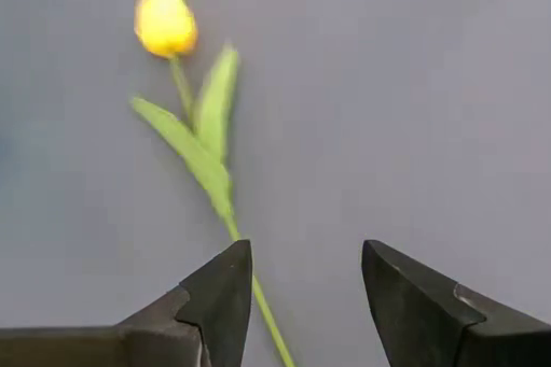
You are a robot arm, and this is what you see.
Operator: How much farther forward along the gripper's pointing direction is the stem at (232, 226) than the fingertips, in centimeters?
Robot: 9.1 cm.
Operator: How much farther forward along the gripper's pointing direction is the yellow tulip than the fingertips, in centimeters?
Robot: 15.1 cm.
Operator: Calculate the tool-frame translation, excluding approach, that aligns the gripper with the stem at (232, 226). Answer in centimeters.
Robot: Left 3.6 cm, then down 3.1 cm.
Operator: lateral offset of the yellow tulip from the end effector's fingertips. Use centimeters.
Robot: Left 8.1 cm.
